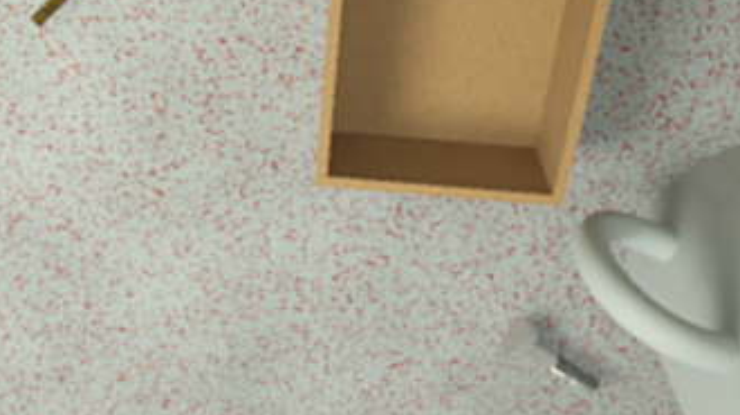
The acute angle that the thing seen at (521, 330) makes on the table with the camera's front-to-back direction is 52°.
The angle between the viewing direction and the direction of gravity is 29°.
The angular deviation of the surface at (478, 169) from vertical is 0°.
